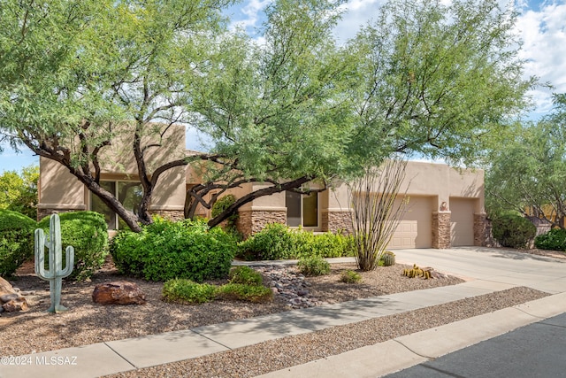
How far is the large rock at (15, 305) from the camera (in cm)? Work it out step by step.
Opposite edges: (0, 305), (27, 305)
Actual size ≈ 42.7 cm
Size in pixels = 27 - 0 = 27 px
Focal length ≈ 460 px
Distance = focal length * actual size / size in pixels = 460 * 42.7 / 27 = 727.5 cm
